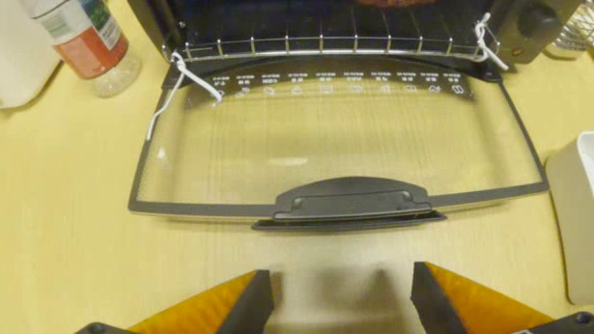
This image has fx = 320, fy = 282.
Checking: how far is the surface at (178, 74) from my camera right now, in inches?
8.7 in
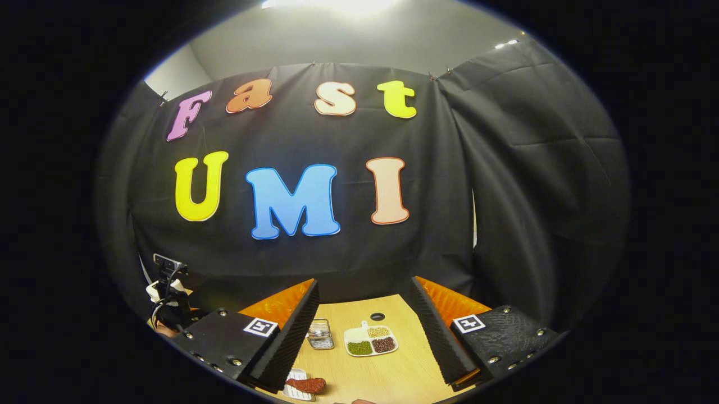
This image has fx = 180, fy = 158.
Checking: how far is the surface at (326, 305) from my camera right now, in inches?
24.3 in
